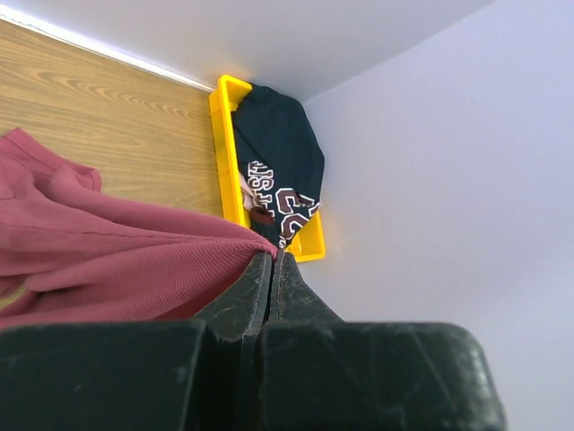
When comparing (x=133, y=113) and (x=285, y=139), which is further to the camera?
(x=285, y=139)

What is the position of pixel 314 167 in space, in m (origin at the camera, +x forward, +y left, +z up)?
(0.789, -0.056, 0.119)

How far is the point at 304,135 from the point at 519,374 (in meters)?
0.612

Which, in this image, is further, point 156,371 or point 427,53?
point 427,53

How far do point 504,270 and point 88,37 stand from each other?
77.4 centimetres

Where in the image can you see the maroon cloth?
[117,260]

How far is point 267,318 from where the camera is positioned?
83 millimetres

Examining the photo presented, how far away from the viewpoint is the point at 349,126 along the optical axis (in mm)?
779

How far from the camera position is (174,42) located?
579 millimetres

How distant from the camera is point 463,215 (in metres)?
0.634

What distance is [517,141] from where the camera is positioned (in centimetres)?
57.6

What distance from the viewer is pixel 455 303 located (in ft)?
2.117

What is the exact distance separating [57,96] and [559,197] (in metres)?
0.766

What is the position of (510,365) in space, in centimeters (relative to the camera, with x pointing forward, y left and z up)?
(58.9, -37.6, -24.7)

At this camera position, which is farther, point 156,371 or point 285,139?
point 285,139

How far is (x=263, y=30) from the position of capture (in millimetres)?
583

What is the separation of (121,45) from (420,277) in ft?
2.204

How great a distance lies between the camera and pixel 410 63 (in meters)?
0.690
